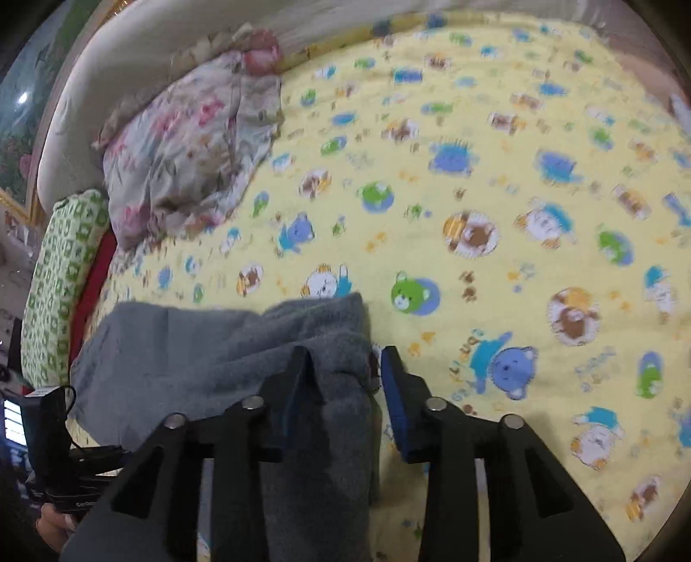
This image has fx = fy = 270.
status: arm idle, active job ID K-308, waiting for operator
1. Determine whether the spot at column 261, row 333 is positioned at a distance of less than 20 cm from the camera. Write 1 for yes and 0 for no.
1
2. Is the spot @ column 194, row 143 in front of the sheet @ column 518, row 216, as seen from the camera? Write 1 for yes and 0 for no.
0
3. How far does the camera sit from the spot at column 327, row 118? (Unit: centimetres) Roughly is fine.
26
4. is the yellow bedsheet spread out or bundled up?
It's spread out over the bed.
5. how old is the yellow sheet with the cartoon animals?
Can't tell the sheet's age from a photo.
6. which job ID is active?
K-308
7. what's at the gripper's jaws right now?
A grey cloth is at the left jaw, and it looks like the jaws are still open around its edge.
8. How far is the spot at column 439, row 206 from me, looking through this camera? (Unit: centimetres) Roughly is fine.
15
